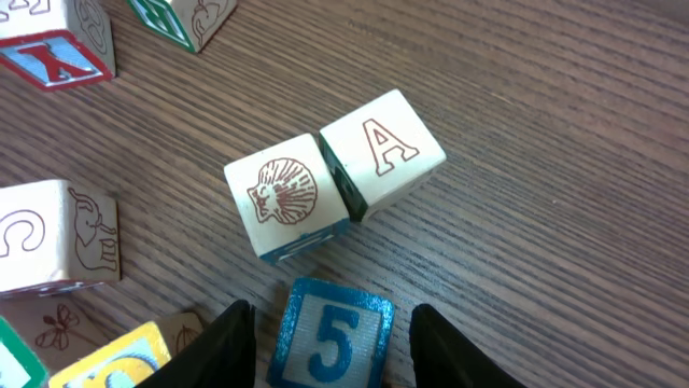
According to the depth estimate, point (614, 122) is fifteen centimetres from the camera.
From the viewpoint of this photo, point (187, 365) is six centimetres away.
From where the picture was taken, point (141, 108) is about fourteen centimetres away.
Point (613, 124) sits fifteen centimetres from the camera.
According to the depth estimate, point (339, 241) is thirteen centimetres from the camera.
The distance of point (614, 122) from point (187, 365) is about eighteen centimetres.
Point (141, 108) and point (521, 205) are sixteen centimetres apart.
